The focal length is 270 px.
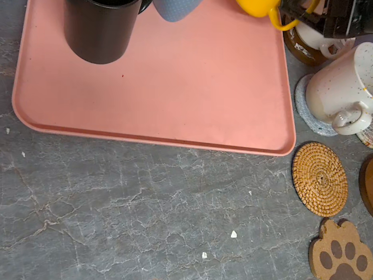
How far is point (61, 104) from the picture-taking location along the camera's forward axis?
1.006 ft

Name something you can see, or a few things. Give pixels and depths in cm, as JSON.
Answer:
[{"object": "tray", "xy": [163, 93], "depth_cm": 36.4}, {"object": "grey crochet coaster", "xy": [304, 105], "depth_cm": 45.8}, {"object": "table", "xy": [80, 218], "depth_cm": 28.6}]

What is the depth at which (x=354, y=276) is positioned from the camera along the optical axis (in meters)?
0.405

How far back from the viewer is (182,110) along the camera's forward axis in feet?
1.209

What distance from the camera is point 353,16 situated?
11.64 inches

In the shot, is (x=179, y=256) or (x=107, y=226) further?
(x=179, y=256)

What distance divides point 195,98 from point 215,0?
0.567ft

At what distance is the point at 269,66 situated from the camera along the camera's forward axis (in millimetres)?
452

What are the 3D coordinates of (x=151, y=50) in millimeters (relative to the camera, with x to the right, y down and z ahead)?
(-51, -114, 373)

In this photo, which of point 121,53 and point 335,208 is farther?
point 335,208

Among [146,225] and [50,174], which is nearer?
[50,174]

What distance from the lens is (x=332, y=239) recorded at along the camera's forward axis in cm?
40.7

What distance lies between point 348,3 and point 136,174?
28.3cm

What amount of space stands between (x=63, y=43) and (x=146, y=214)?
220 mm

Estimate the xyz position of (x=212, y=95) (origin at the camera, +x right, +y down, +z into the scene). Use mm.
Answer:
(35, -59, 394)

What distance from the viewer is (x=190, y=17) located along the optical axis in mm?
416

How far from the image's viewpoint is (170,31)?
0.395 m

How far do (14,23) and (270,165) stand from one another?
1.241ft
